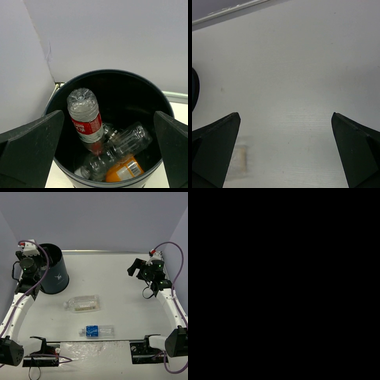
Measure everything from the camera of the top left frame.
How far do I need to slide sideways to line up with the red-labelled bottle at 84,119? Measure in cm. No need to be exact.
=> Left by 5 cm.
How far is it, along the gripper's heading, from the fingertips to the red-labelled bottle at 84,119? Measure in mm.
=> Approximately 73 mm.
